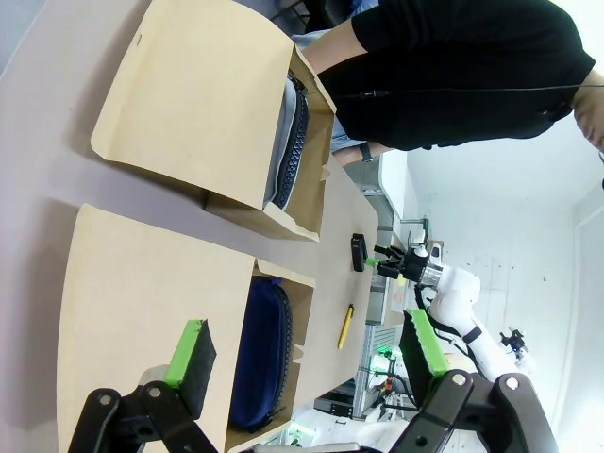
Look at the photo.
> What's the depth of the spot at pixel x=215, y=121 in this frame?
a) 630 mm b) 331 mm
b
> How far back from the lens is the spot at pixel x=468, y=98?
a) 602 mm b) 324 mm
a
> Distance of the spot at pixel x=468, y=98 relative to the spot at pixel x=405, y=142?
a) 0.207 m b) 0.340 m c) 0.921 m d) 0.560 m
a
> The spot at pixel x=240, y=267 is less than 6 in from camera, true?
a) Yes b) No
b
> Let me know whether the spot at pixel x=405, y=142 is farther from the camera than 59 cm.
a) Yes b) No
a
